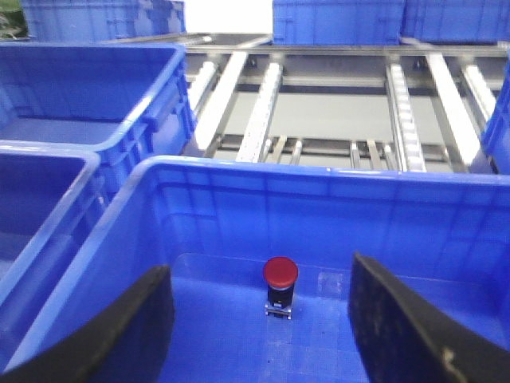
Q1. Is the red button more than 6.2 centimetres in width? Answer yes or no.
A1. no

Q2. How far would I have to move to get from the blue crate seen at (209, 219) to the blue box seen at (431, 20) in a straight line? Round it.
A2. Roughly 147 centimetres in a straight line.

